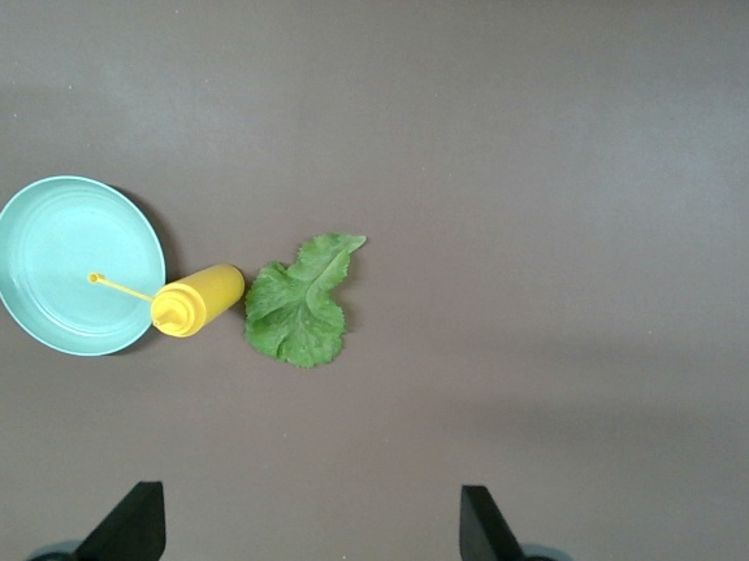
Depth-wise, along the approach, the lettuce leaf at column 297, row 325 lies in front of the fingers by 40.0 centimeters.
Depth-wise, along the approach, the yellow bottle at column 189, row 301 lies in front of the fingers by 26.2 centimeters.
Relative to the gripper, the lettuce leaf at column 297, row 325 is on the left.
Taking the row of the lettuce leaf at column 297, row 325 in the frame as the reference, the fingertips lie below it.
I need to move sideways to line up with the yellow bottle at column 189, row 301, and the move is 12.1 centimeters to the left.
